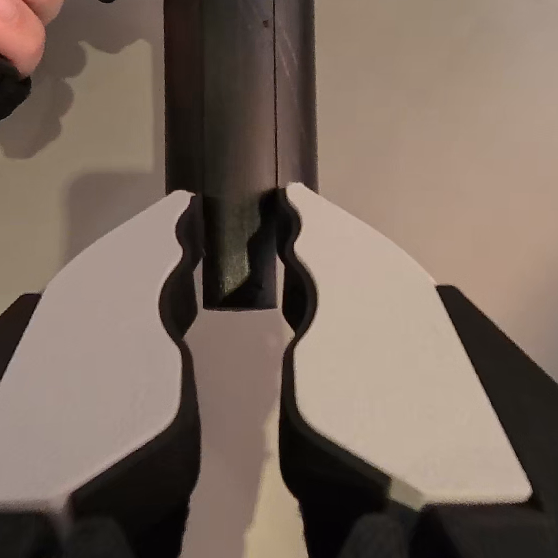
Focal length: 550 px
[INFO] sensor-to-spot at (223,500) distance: 241 mm
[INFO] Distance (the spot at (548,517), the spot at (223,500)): 194 mm
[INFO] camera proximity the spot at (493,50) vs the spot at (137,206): The spot at (137,206)
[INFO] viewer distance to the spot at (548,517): 67 mm
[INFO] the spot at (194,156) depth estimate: 140 mm
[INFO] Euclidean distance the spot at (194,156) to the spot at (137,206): 113 mm
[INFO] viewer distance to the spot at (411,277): 102 mm
